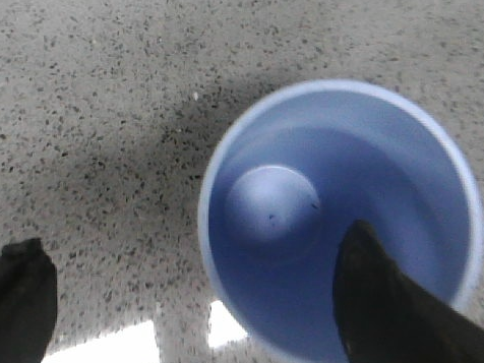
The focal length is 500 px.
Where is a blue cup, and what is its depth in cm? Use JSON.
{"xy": [324, 155], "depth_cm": 21.0}
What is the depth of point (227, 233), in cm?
23.8
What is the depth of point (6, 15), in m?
0.247
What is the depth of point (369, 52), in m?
0.251
